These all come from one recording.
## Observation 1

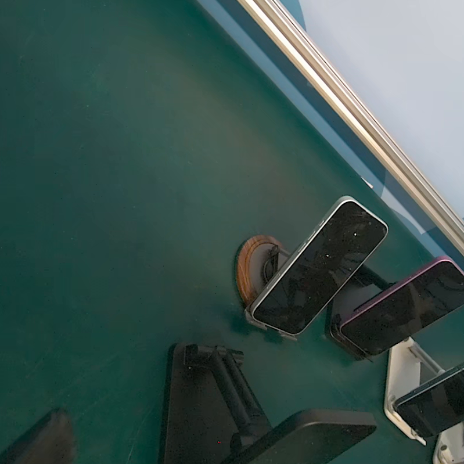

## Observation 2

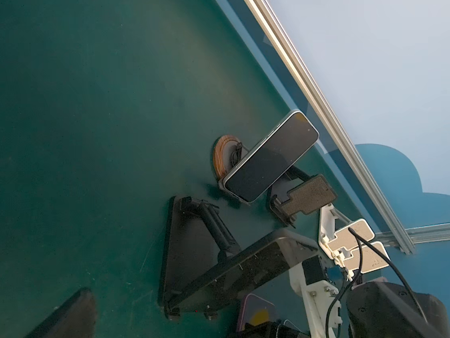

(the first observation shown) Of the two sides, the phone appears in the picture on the right.
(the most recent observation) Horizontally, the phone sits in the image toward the right.
